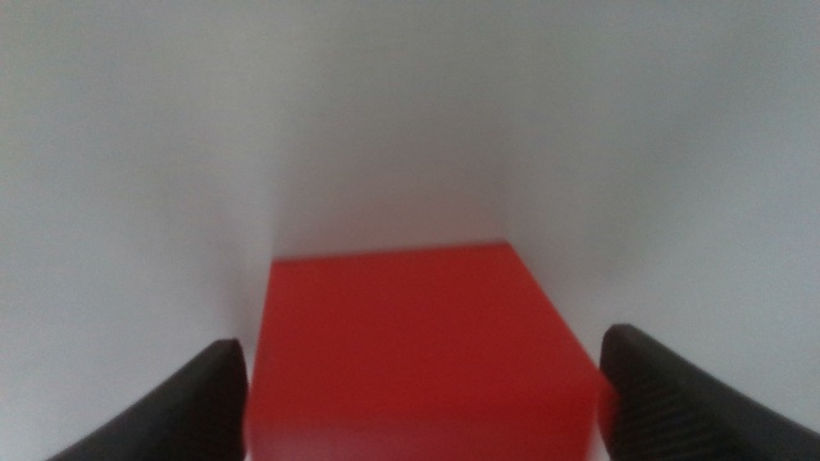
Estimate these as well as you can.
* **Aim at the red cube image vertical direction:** Up.
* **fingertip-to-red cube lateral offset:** 0.4cm left.
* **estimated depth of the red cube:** 10.1cm.
